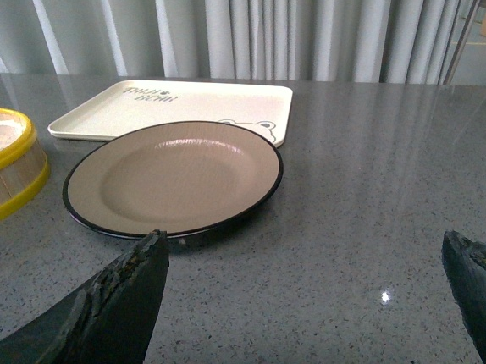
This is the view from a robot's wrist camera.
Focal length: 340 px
Q1. is the plate at (x=181, y=178) more right than the gripper fingers
(Y/N)
A1. N

Q2. Along the approach vector, what's the offset from the TCP to the plate at (x=181, y=178)? No need to be exact.
A2. 260 mm

